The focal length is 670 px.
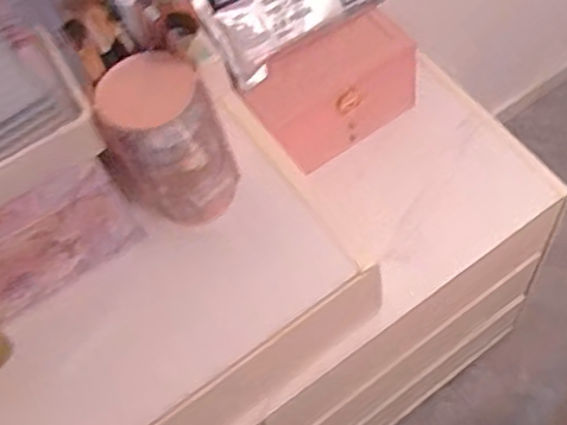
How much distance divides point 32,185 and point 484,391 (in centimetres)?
98.8

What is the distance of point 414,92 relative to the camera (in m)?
0.936

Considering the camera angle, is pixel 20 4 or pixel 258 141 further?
pixel 258 141

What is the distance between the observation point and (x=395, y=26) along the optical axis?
0.843 m

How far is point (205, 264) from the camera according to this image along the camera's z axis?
2.506 feet

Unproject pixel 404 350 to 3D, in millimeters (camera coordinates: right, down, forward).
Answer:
(178, 199, 978)

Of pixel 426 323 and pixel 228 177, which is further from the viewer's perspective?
pixel 426 323

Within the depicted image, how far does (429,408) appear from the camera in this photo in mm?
1326

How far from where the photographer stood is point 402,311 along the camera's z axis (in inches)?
32.42

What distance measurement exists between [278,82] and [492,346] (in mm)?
775

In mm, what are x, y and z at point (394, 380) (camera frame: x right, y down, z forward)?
(177, 264, 1073)

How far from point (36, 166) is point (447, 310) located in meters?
0.579

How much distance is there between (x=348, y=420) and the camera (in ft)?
3.569

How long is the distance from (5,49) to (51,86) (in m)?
0.057

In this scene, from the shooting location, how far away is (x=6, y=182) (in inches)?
25.11

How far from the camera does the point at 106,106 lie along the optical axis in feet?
2.019

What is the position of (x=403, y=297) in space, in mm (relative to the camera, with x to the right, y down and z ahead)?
(149, 104, 824)

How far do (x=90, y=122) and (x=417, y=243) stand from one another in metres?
0.435

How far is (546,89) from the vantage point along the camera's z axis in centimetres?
163.0

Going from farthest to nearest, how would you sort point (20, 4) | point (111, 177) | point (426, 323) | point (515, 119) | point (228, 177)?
1. point (515, 119)
2. point (426, 323)
3. point (228, 177)
4. point (111, 177)
5. point (20, 4)

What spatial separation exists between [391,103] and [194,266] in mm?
361

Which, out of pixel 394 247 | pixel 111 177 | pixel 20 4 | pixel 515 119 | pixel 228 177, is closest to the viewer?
pixel 20 4
